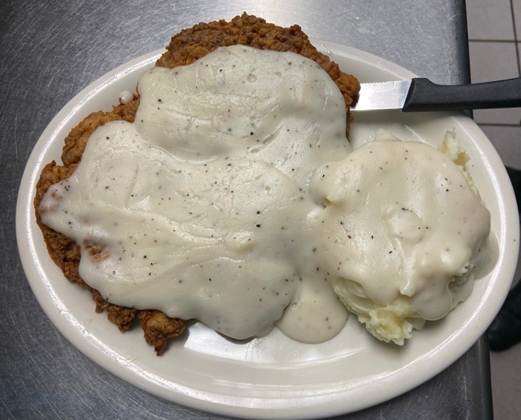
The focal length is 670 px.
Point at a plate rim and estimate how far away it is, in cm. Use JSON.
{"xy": [135, 376], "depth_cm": 38.7}
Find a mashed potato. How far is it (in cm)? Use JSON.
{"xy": [401, 231], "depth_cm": 36.7}
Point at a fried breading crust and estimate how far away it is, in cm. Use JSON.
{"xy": [170, 59], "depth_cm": 40.5}
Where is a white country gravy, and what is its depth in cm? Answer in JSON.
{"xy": [235, 201], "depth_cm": 37.6}
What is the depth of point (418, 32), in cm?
48.5
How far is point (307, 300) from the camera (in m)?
0.391
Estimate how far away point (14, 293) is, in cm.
45.7
